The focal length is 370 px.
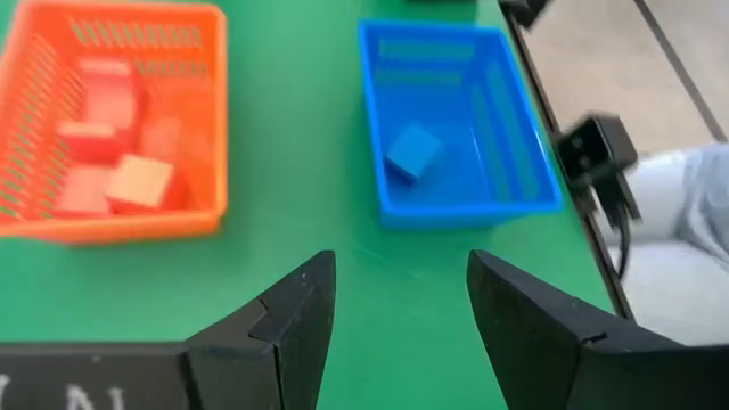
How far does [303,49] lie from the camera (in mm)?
312

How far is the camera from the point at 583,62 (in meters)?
1.514

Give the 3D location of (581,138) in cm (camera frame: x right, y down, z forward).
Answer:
(16.4, -5.4, 28.1)

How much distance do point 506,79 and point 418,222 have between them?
12.5cm

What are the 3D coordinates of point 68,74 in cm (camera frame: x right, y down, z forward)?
(-19.5, -8.7, 23.8)

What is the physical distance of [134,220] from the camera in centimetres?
17.7

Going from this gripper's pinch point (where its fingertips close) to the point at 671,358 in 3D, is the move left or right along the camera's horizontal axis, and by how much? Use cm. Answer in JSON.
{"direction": "right", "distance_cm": 2.5}

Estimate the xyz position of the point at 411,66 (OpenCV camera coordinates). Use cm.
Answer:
(3.5, -11.1, 28.9)

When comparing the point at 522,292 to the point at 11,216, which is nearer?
the point at 522,292

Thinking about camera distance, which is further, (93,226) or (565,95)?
(565,95)

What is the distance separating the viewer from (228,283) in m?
0.222

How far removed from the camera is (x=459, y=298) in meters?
0.244

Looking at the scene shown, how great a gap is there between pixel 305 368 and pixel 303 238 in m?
0.171

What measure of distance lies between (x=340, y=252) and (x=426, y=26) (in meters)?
0.172

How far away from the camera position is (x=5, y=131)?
18.7 centimetres

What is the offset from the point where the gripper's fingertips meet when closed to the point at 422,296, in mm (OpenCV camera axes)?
(25, 38, 131)

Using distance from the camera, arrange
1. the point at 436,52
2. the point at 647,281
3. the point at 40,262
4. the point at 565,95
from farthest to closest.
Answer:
the point at 565,95, the point at 647,281, the point at 436,52, the point at 40,262

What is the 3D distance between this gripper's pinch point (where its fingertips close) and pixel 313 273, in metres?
0.032

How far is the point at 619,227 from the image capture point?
0.897ft

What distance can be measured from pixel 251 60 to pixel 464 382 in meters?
0.282

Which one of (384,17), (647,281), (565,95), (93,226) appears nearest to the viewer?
(93,226)

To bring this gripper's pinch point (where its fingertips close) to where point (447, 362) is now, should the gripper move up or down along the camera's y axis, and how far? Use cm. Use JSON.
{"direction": "down", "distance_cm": 7.6}

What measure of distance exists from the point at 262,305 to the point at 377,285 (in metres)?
0.173

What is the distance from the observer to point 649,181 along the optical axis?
63.1cm

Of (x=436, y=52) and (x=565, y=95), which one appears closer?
(x=436, y=52)

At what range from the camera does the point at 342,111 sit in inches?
11.48

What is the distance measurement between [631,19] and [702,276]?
5.545ft
